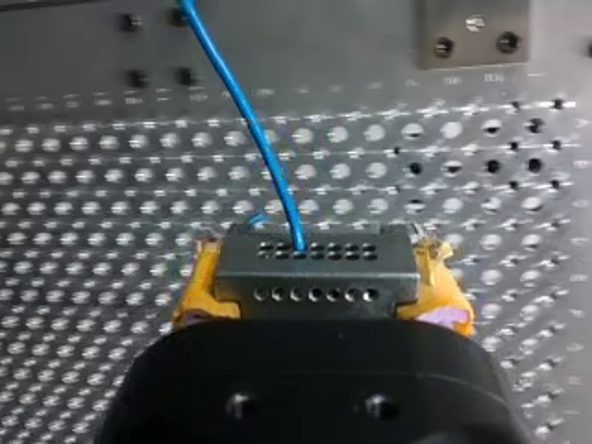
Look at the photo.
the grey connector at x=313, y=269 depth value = 0.12 m
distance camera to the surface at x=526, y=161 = 0.29 m
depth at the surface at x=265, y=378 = 0.08 m
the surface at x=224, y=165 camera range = 0.33 m
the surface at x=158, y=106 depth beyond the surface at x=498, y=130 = 0.04 m
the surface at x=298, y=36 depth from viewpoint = 0.30 m
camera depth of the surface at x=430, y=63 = 0.28 m
